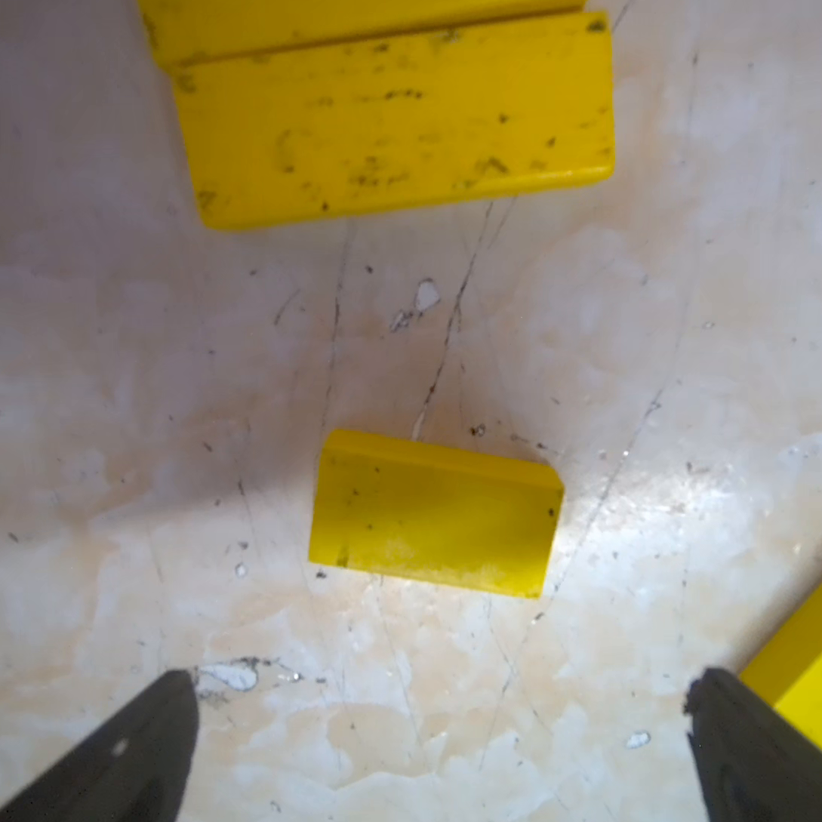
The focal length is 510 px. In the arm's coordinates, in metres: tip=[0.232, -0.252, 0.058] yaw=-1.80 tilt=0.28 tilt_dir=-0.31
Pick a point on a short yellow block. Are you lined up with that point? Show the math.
Short yellow block: at (435, 513)
Going straight down, the gripper lands at: (438, 596)
Gap right in the picture ~ -0.001 m
Gap up in the picture ~ 0.021 m
Picture right, in the arm's axes = (cos(yaw), sin(yaw)) = (cos(-1.80), sin(-1.80)) = (-0.227, -0.974)
Picture up, in the arm's axes = (-sin(yaw), cos(yaw)) = (0.974, -0.227)
Move = gap right * picture right + gap up * picture up = -0.001 * (-0.227, -0.974) + 0.021 * (0.974, -0.227) = (0.021, -0.004) m
Goal = tip + move = (0.232, -0.252) + (0.021, -0.004) = (0.253, -0.256) m
Distance to move = sqrt(0.021**2 + (-0.004)**2) = 0.021 m
Lined up (within 0.02 m)? 0.021 >= 0.02, so no
